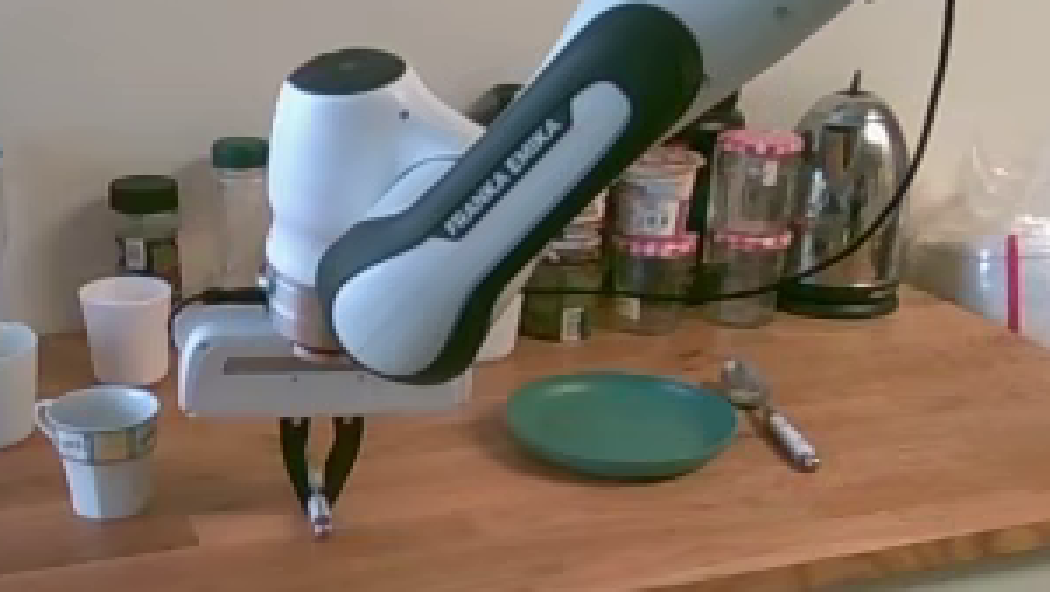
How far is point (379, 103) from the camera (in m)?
0.790
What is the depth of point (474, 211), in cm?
69.8
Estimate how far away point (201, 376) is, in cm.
93.1
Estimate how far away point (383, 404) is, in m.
0.961
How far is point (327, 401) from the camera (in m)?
0.955
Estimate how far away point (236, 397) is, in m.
0.946
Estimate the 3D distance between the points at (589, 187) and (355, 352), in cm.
16.1
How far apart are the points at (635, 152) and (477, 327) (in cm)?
12.7
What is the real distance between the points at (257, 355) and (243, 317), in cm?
2.7
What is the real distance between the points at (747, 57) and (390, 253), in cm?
19.7
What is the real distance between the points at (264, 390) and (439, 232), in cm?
26.3
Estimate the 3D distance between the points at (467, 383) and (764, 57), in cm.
34.6
